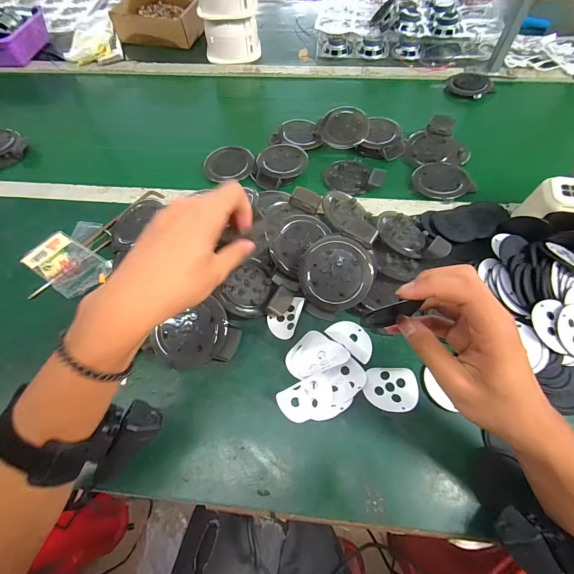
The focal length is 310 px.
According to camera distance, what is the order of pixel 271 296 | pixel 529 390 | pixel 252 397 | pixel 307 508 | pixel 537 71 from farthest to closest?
pixel 537 71, pixel 271 296, pixel 252 397, pixel 307 508, pixel 529 390

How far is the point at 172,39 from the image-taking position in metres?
0.779

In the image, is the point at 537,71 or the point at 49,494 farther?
the point at 537,71

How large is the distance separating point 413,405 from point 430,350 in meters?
0.122

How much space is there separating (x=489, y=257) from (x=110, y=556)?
118.3 centimetres

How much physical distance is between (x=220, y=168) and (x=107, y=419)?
1.441 ft

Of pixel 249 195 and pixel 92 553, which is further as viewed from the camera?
pixel 92 553

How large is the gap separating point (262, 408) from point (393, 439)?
0.477 feet

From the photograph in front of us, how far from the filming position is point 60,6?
0.937m

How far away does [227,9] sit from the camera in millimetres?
668

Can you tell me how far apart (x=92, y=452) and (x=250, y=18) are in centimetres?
89.1

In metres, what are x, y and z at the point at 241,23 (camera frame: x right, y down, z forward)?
(-0.104, -0.608, 0.704)

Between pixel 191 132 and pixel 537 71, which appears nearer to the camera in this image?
pixel 537 71

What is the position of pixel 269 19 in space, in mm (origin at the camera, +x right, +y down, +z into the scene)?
(-50, -786, 896)

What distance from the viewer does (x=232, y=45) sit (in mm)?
727

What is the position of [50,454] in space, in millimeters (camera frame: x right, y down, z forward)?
(-167, 118, 223)

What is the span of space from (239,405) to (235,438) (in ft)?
0.109

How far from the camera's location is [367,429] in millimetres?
338

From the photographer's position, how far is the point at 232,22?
70.0 cm

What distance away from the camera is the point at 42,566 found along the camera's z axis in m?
0.680

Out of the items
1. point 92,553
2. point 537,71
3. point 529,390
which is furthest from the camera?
point 92,553

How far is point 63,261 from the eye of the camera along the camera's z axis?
459 millimetres

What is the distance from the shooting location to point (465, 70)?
71.5 cm
